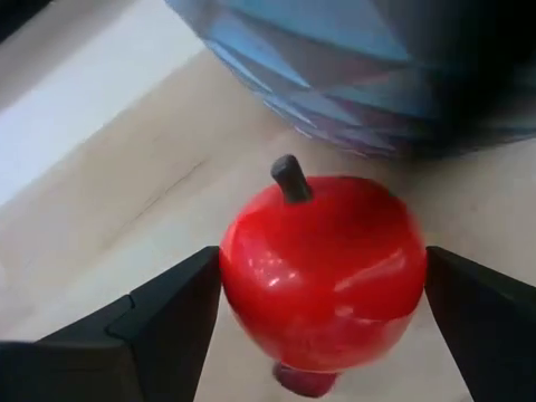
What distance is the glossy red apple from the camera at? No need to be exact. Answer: 9 cm, roughly.
